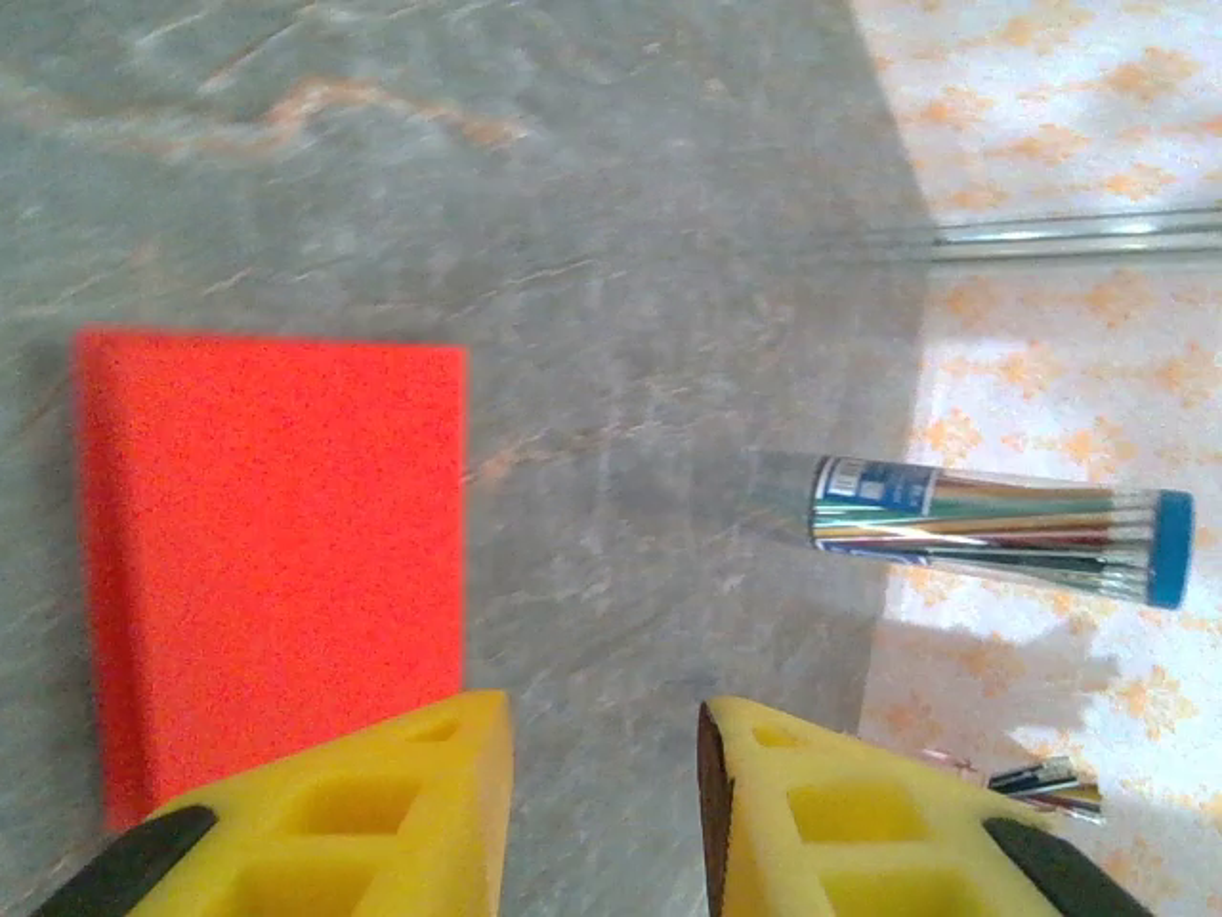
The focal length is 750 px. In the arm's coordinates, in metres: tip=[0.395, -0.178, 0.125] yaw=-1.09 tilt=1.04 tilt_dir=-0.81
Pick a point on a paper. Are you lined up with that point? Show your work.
Paper: at (270, 575)
Spot straight below the gripper: (168, 583)
Offset right in the image: about 0.022 m
Offset up in the image: about -0.006 m
Image right, in the arm's axes = (cos(yaw), sin(yaw)) = (cos(-1.09), sin(-1.09)) = (0.462, -0.887)
Image up, in the arm's axes = (-sin(yaw), cos(yaw)) = (0.887, 0.462)
Move = offset right * image right + offset up * image up = 0.022 * (0.462, -0.887) + (-0.006) * (0.887, 0.462) = (0.005, -0.022) m
Goal = tip + move = (0.395, -0.178) + (0.005, -0.022) = (0.400, -0.200) m
Distance to move = sqrt(0.005^2 + (-0.022)^2) = 0.023 m
Lined up (within 0.02 m)? 0.023 >= 0.02, so no
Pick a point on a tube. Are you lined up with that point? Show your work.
Tube: at (995, 528)
Spot straight below the gripper: (168, 583)
Offset right in the image: about 0.414 m
Offset up in the image: about -0.085 m (as if seen from straight overhead; perspective puts the point's pixel above the landing spot)
Image right, in the arm's axes = (cos(yaw), sin(yaw)) = (cos(-1.09), sin(-1.09)) = (0.462, -0.887)
Image up, in the arm's axes = (-sin(yaw), cos(yaw)) = (0.887, 0.462)
Move = offset right * image right + offset up * image up = 0.414 * (0.462, -0.887) + (-0.085) * (0.887, 0.462) = (0.116, -0.406) m
Goal = tip + move = (0.395, -0.178) + (0.116, -0.406) = (0.511, -0.584) m
Distance to move = sqrt(0.116^2 + (-0.406)^2) = 0.422 m
Lined up (within 0.02 m)? 0.422 >= 0.02, so no
